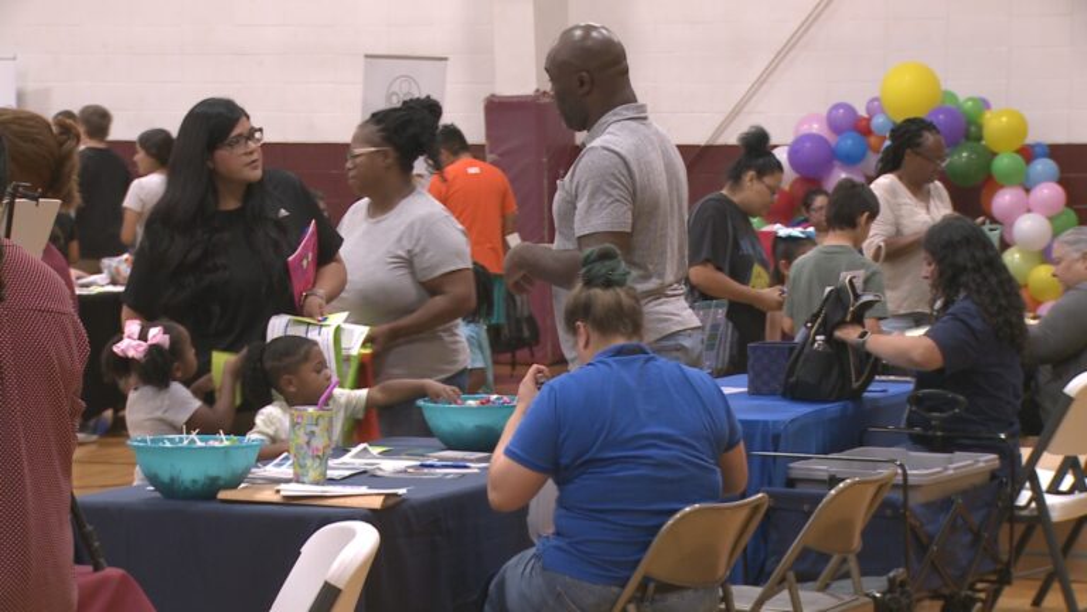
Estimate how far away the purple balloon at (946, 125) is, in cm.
1521.4
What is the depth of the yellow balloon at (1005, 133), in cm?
1530.8
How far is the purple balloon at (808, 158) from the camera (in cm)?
1568.6
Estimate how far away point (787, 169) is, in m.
16.173
